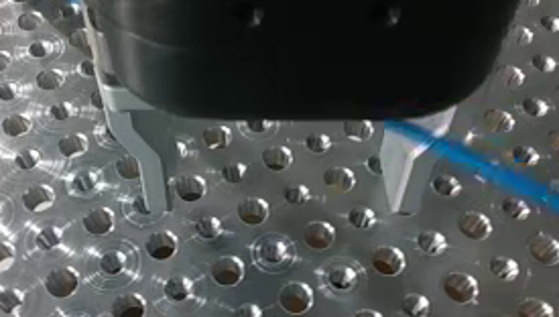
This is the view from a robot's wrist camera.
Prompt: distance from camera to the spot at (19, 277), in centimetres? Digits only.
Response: 16.6

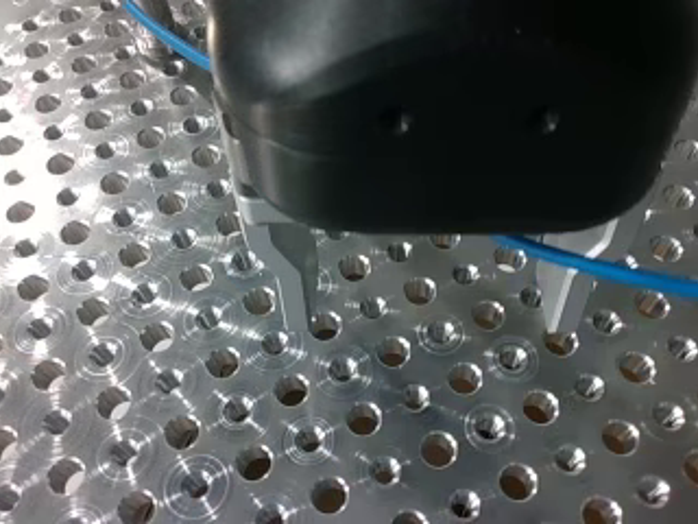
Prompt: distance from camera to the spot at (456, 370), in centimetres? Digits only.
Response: 17.4

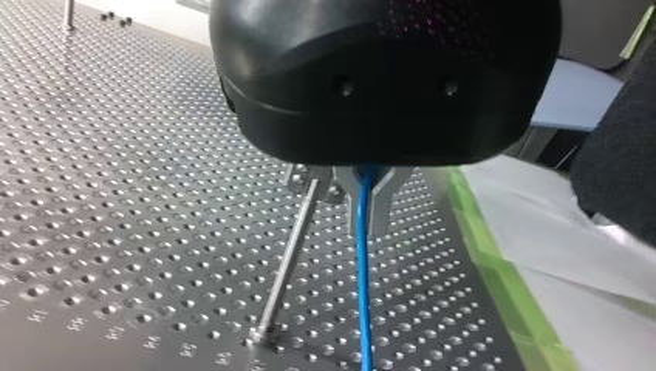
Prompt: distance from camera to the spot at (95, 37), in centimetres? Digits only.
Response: 66.5

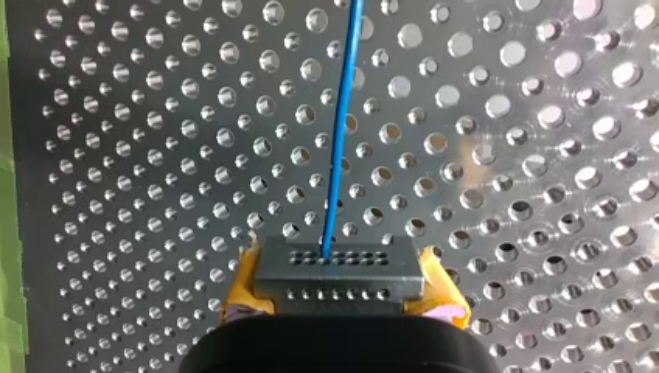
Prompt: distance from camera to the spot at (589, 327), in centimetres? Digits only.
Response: 20.5

